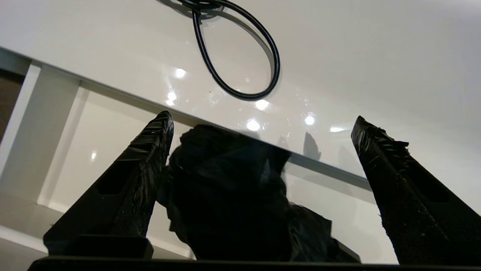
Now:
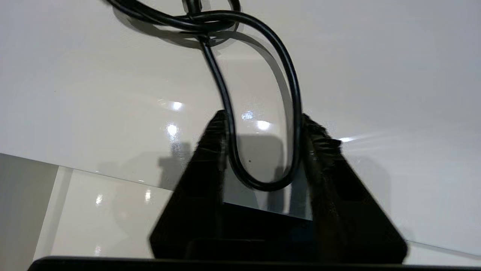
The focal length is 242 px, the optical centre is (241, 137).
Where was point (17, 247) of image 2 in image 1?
[40, 149]
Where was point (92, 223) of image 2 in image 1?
[96, 141]
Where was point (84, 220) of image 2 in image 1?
[90, 138]
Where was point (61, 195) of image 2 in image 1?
[74, 118]
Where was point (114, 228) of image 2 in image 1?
[112, 147]
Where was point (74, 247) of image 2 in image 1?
[81, 157]
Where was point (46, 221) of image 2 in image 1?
[61, 135]
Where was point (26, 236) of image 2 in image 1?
[47, 142]
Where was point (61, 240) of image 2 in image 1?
[71, 151]
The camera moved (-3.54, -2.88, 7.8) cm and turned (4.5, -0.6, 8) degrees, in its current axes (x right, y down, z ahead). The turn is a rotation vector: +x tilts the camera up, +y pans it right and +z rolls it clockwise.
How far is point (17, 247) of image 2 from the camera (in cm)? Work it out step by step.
Match in image 1: (40, 149)
Lens distortion: small
Without the rotation = (40, 149) rotated by (-4.5, 0.6, -8) degrees = (47, 196)
Shift in y = 196 − 247 = -51 px
Pixels from centre = 196 − 137 = 59 px
Depth = (focal length × move down − pixels from centre × move ahead) / shift = (242 × (-2.88) − 59 × 7.8) / (-51) = (-696.96 − 460.2) / (-51) = -1157.16 / (-51) = 22.7 cm
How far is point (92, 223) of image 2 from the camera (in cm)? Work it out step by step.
Match in image 1: (96, 141)
Lens distortion: small
Without the rotation = (96, 141) rotated by (-4.5, 0.6, -8) degrees = (102, 180)
Shift in y = 180 − 223 = -43 px
Pixels from centre = 180 − 137 = 43 px
Depth = (focal length × move down − pixels from centre × move ahead) / shift = (242 × (-2.88) − 43 × 7.8) / (-43) = (-696.96 − 335.4) / (-43) = -1032.36 / (-43) = 24.0 cm
